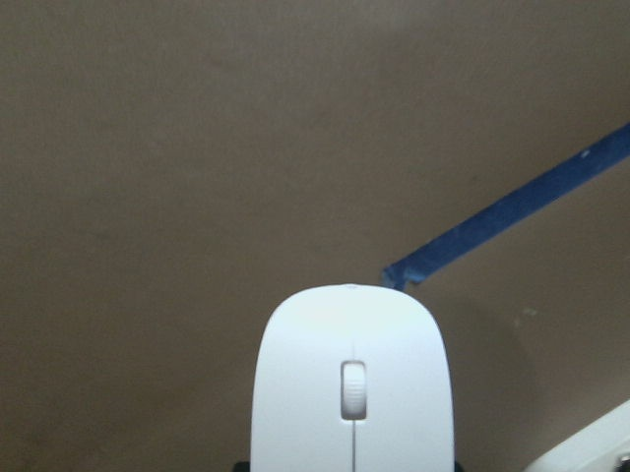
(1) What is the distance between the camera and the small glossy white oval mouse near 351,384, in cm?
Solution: around 12.7 cm
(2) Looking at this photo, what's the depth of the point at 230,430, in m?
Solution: around 0.158 m
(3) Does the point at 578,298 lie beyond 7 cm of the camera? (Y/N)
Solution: Y
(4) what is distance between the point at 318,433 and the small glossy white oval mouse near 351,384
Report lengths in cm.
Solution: around 1.6 cm
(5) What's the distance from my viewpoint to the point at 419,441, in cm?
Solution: around 12.5 cm
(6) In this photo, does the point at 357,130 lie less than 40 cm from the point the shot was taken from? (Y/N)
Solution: Y
